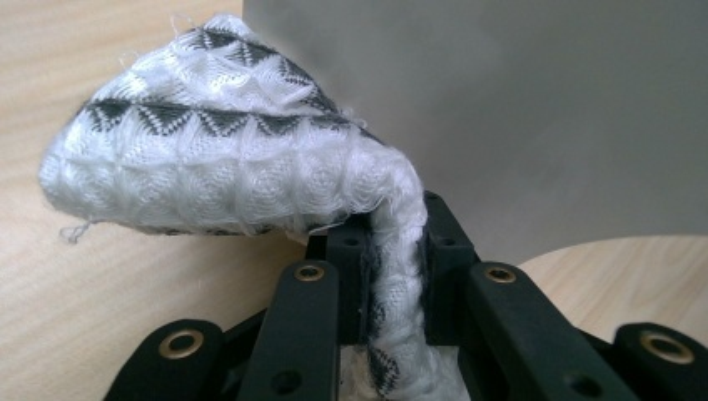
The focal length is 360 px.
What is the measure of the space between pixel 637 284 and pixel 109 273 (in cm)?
26.2

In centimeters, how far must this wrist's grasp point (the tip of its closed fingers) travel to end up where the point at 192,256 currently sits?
7.8

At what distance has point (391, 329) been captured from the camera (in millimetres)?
81

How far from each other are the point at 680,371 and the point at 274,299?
6.3cm

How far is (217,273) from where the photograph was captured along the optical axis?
140 millimetres

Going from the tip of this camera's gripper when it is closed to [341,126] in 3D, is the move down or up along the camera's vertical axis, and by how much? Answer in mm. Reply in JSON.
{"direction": "up", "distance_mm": 24}

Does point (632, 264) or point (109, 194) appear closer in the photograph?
point (109, 194)

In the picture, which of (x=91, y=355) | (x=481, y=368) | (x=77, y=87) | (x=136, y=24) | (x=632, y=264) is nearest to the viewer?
(x=481, y=368)

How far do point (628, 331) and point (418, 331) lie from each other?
0.129ft

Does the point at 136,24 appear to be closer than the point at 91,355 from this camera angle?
No

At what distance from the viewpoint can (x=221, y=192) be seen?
72 millimetres

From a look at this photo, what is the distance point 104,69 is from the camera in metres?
0.168

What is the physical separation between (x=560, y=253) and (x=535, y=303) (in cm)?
15.8

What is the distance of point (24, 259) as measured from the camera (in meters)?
0.123

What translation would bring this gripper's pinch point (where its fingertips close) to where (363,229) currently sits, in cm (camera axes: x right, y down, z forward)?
(-0.7, -0.1, -2.8)

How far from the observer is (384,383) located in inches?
3.25

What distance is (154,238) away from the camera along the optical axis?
0.139 meters

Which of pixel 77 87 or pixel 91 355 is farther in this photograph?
pixel 77 87

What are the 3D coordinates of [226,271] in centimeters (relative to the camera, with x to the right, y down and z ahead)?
(-5.0, 2.8, 14.2)

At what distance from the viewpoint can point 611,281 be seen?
0.201 metres

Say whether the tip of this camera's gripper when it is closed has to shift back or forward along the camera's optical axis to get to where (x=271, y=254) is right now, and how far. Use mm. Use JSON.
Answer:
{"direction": "forward", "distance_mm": 36}

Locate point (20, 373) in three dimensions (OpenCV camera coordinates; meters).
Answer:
(-0.101, 0.053, 0.110)

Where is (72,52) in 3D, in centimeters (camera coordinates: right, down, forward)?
(-13.1, -6.9, 16.7)

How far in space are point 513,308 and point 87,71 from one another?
0.198m

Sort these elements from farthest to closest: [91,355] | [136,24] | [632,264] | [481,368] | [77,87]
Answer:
[632,264] > [136,24] > [77,87] > [91,355] > [481,368]

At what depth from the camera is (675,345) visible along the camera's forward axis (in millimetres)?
58
